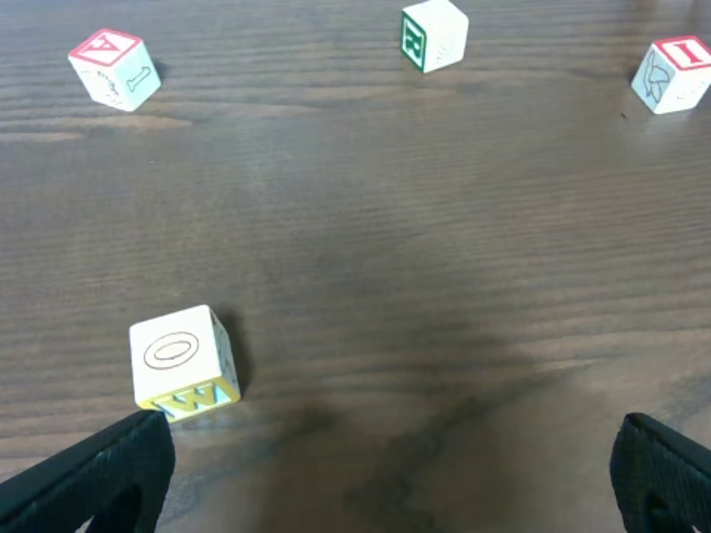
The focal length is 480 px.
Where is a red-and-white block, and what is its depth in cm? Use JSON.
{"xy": [679, 67], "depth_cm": 26.6}
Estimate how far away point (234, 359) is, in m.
0.202
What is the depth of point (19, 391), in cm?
19.2
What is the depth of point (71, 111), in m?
0.282
